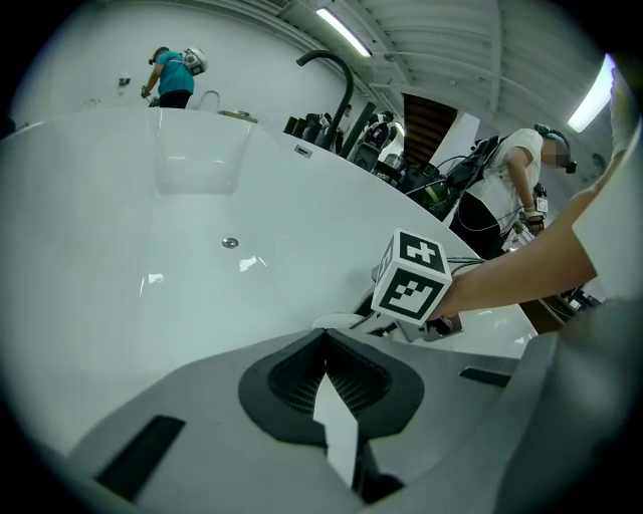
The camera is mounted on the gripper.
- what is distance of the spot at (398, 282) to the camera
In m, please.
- 0.143 meters
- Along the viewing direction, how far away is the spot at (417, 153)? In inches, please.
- 135.6 inches
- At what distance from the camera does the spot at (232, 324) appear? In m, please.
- 0.345 meters
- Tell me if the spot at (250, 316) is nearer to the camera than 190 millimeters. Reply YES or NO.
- NO
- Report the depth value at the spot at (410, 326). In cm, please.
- 19.6 centimeters
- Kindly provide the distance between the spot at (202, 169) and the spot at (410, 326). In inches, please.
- 44.4 inches
